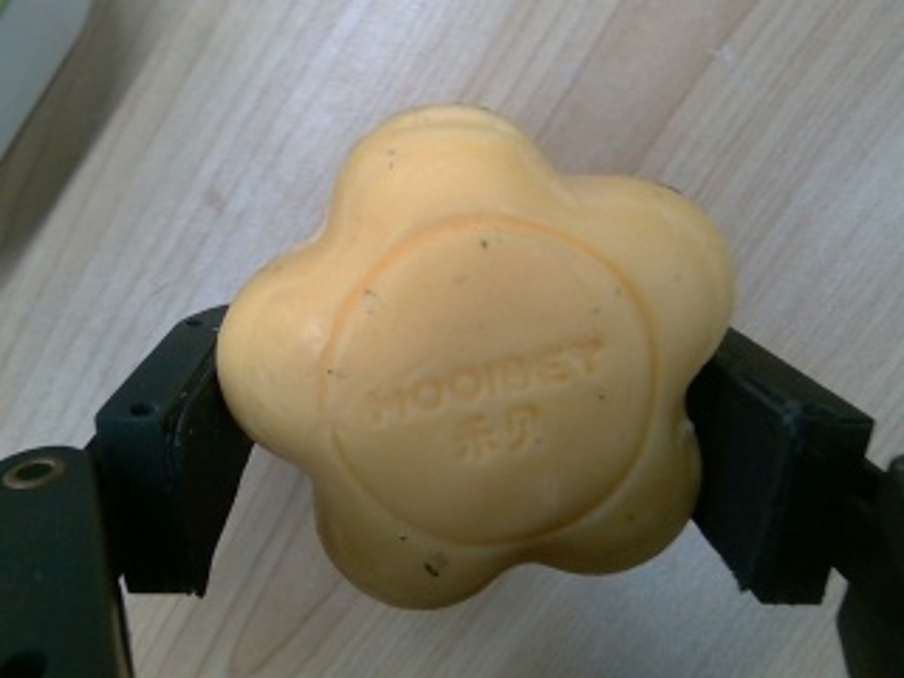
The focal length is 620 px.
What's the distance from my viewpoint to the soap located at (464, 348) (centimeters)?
Around 5.8 centimeters.
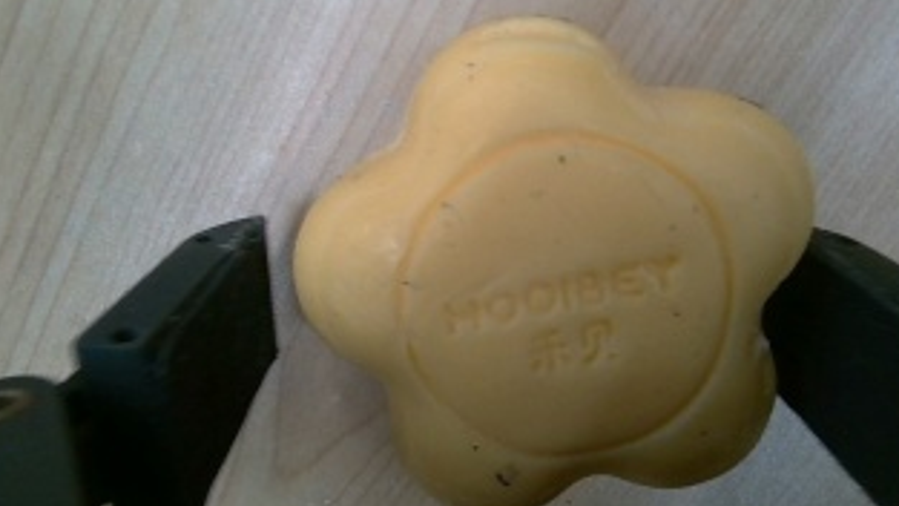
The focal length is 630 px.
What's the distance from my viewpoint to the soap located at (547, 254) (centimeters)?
Around 5.9 centimeters.
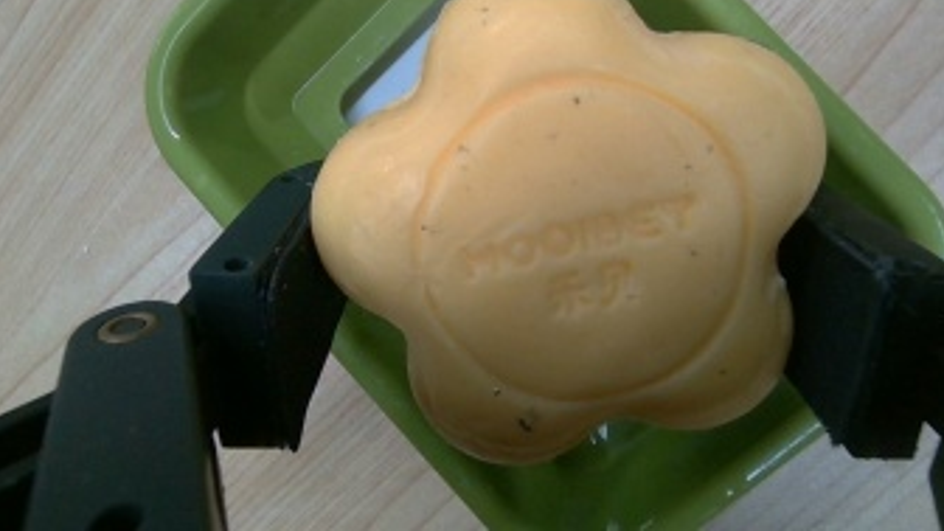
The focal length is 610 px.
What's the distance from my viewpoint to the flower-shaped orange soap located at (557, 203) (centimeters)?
Around 5.8 centimeters.
